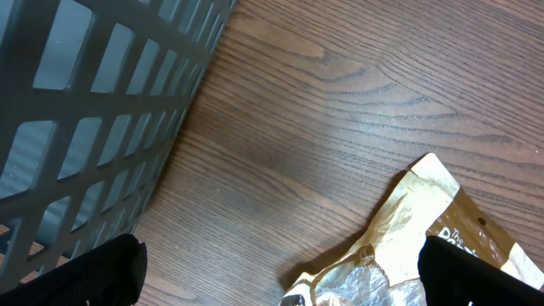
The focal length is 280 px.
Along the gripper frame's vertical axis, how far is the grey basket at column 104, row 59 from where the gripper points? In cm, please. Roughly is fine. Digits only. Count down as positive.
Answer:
-6
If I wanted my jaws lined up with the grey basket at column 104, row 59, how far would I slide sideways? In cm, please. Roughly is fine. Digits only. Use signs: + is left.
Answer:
+6
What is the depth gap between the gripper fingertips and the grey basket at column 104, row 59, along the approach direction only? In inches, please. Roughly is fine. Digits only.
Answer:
1
